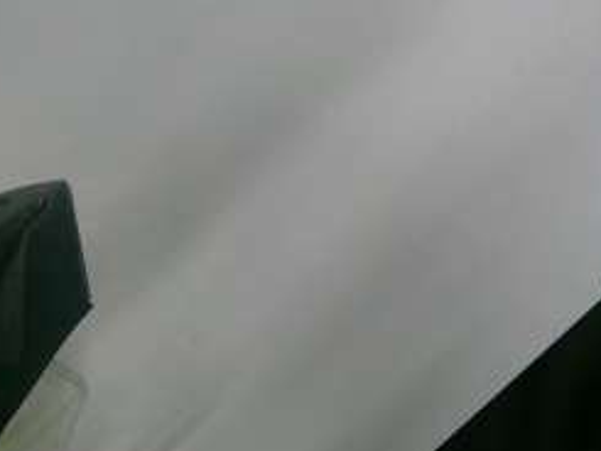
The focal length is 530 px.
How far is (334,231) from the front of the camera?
0.715ft

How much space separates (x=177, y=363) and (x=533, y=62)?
0.196 meters

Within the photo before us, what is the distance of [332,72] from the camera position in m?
0.211

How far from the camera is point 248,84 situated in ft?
0.669

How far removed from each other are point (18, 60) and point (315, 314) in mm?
142

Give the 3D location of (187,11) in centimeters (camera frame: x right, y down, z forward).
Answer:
(-4.1, -7.8, 19.5)

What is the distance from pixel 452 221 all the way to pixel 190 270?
0.368ft

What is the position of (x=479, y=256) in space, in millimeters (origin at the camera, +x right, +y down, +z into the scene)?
(80, 14, 234)

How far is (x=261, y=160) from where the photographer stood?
208 mm

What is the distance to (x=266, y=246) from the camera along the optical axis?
0.212 metres

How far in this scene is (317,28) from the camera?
208 millimetres

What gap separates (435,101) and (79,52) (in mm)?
138

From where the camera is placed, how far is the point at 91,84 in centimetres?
19.0

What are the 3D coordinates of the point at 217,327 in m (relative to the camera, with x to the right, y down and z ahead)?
(-0.033, 0.040, 0.212)

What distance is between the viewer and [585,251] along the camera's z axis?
242mm

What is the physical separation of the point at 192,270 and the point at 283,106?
7.2 centimetres

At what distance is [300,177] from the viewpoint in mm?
213

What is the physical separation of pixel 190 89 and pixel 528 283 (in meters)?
0.170
